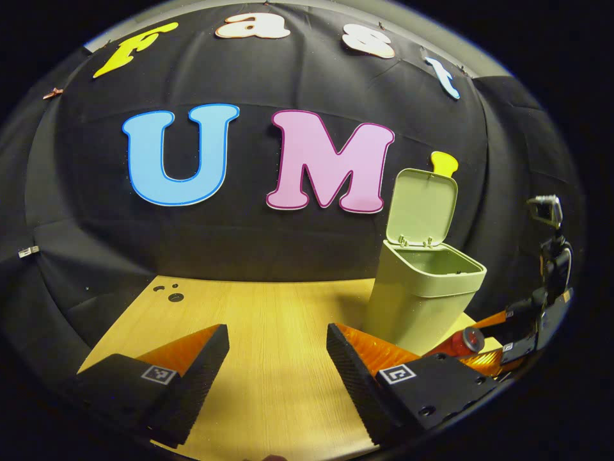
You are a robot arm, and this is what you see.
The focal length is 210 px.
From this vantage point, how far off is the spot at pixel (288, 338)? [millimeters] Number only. 449
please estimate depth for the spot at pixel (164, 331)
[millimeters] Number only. 360
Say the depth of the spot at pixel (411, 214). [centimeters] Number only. 45.3
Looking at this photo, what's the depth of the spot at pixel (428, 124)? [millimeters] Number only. 504
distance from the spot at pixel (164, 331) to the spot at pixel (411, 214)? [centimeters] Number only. 69.7
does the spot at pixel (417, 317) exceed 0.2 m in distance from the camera yes
